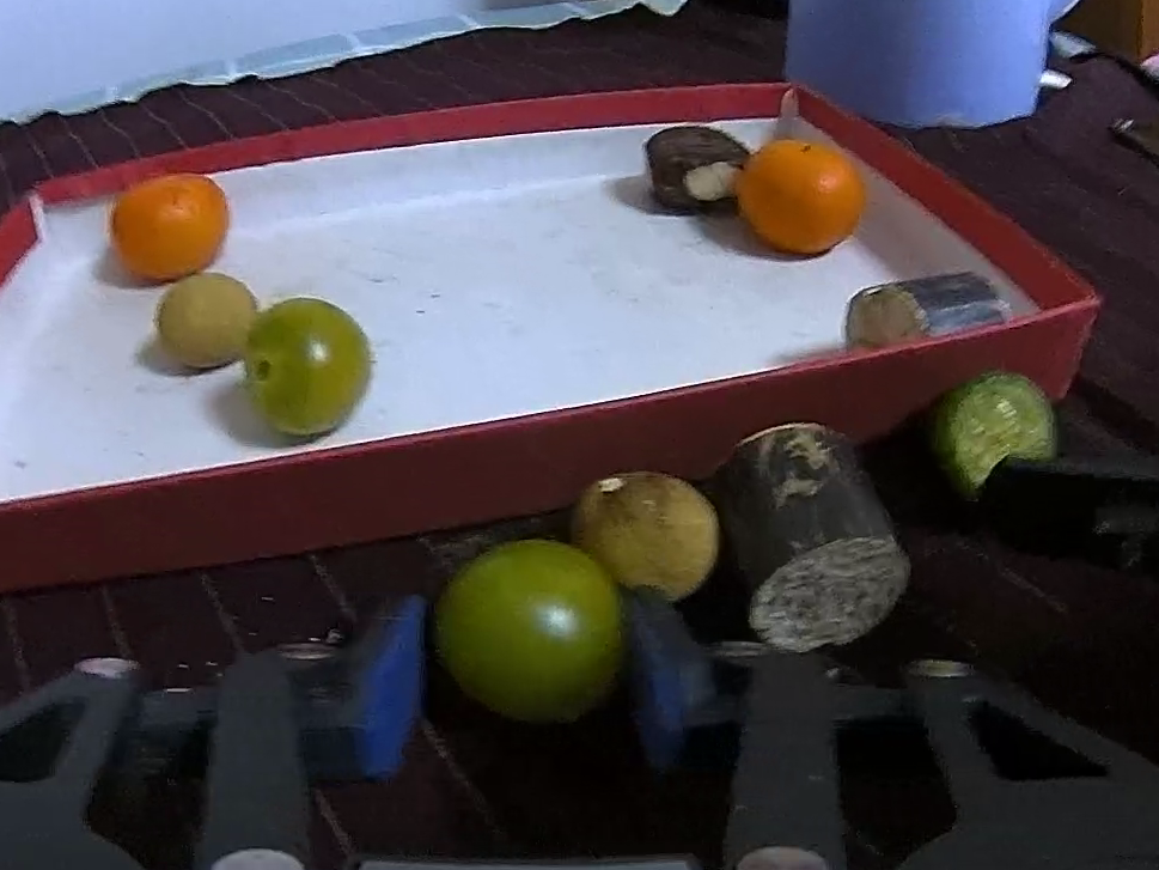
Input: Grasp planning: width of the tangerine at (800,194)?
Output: ~4.1 centimeters.
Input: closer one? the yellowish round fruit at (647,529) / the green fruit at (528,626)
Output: The green fruit.
